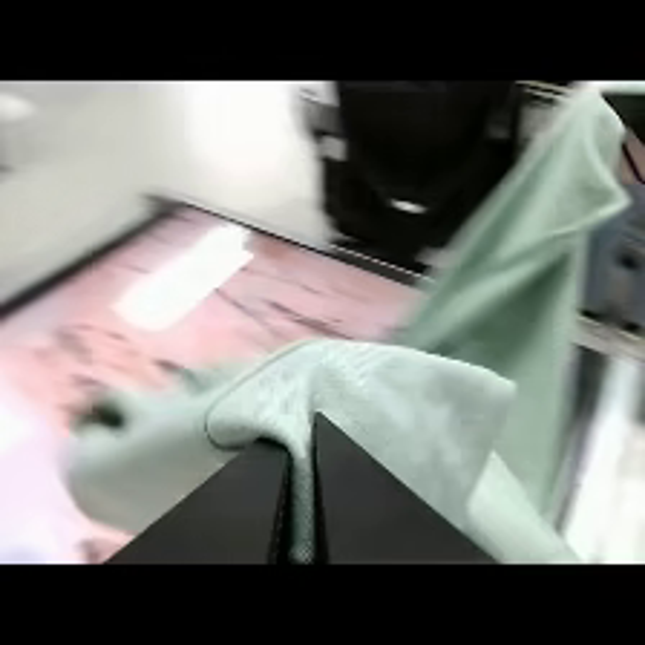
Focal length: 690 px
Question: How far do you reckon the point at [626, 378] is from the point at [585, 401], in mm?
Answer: about 107 millimeters

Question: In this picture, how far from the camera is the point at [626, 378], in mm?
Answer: about 1118 millimeters

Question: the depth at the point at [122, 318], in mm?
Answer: about 1094 millimeters

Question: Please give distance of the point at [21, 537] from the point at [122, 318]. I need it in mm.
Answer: about 410 millimeters

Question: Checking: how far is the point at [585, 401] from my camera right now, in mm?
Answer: about 1064 millimeters

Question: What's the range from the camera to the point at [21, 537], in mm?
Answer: about 771 millimeters

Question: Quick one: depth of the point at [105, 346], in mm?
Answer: about 1037 millimeters

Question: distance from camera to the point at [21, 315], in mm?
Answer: about 1073 millimeters

